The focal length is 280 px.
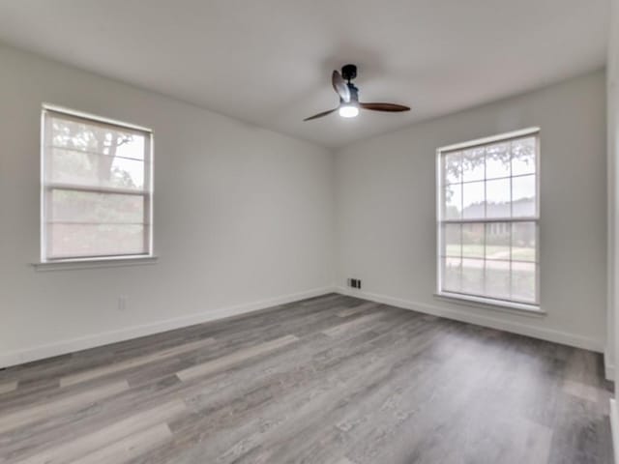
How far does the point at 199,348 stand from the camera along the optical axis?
2.82m

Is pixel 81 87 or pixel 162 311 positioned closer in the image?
pixel 81 87

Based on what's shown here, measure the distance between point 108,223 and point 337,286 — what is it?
3650 millimetres

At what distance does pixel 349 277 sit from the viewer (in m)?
5.04

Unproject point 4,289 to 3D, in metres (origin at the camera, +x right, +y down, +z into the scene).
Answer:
(-2.60, 0.49, 2.42)

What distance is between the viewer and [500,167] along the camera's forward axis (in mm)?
3396

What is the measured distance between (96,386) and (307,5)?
3168 millimetres

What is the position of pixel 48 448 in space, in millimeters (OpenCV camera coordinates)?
(-1415, 1173, 1541)

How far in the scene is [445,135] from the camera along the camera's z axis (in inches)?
149

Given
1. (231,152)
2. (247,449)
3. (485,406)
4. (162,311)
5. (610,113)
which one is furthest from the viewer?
(231,152)

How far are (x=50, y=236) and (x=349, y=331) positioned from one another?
3.16 m

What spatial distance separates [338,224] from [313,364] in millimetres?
3076

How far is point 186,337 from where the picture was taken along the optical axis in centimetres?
309

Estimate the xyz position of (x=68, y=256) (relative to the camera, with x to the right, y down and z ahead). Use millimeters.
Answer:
(-2324, 238, 2734)

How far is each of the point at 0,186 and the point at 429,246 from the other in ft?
15.1

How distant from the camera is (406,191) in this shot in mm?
4199

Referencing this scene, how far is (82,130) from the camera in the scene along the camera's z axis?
2818mm

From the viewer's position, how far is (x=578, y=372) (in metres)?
2.32

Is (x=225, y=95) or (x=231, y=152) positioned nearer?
(x=225, y=95)

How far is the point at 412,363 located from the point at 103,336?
9.89 ft

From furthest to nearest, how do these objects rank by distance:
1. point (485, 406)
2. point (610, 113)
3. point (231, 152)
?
1. point (231, 152)
2. point (610, 113)
3. point (485, 406)

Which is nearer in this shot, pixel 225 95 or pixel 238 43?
pixel 238 43

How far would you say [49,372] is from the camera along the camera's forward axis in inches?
91.9
